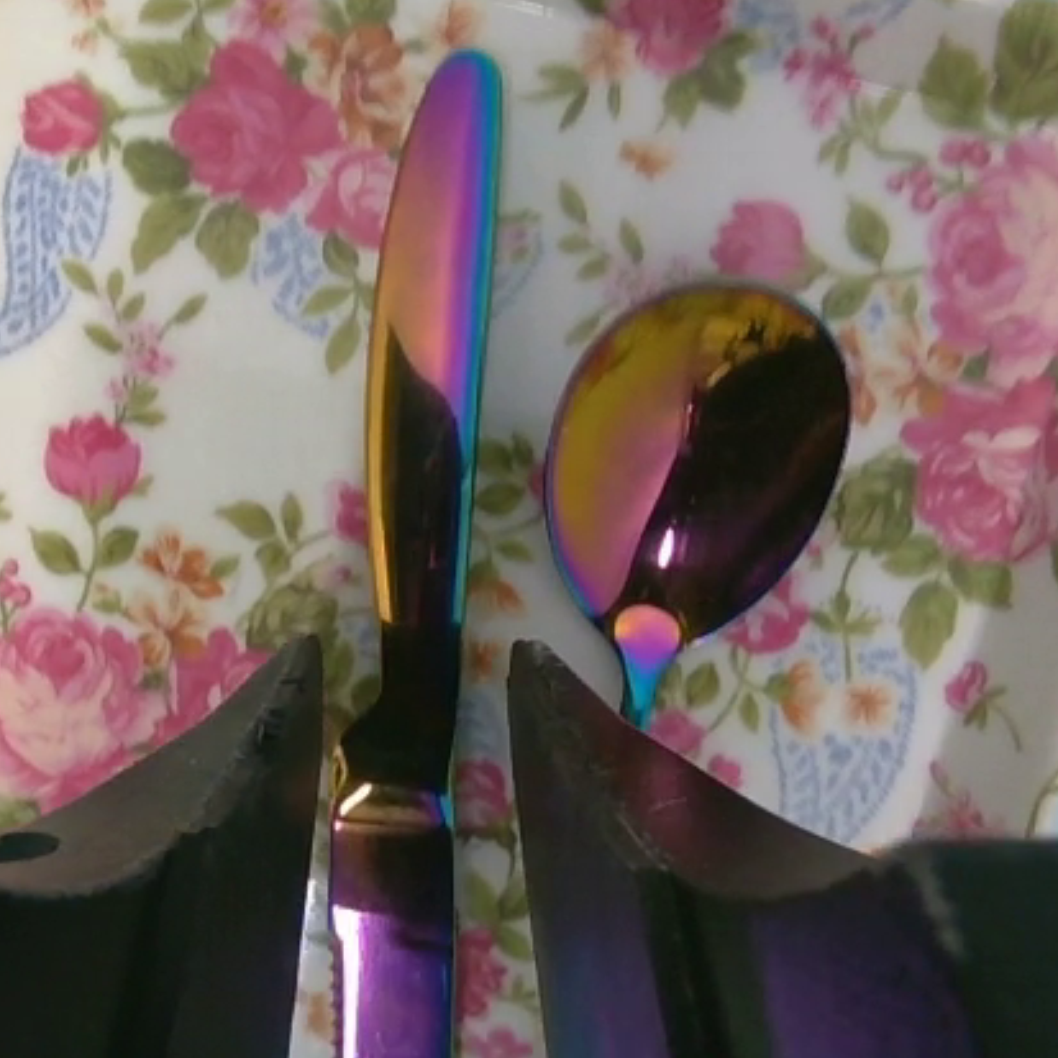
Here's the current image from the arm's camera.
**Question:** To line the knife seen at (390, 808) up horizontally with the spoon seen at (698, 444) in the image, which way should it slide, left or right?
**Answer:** right

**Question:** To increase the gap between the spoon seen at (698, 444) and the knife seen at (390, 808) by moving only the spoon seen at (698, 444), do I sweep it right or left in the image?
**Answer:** right

